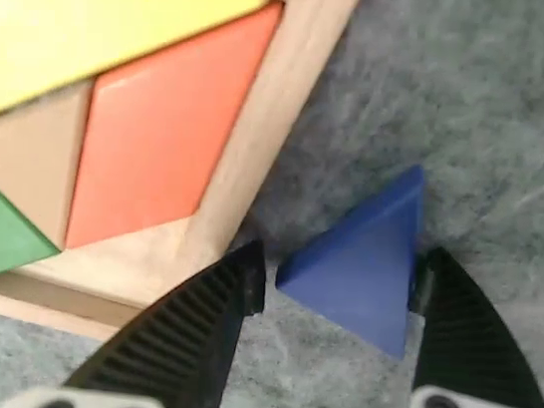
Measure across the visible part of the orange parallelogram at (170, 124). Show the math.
Real size ≈ 2.7 cm
Edge pixels: (92, 90), (223, 147)
Size in pixels = √((223 - 92)² + (147 - 90)²) = 143 px
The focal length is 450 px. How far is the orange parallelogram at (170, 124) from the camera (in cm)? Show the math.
Depth = focal length × real size / size in pixels = 450 × 2.7 / 143 = 8.5 cm
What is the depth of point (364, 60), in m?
0.080
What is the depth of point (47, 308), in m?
0.126
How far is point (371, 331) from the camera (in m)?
0.118
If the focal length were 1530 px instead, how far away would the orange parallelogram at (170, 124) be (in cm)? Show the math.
Depth = focal length × real size / size in pixels = 1530 × 2.7 / 143 = 28.9 cm
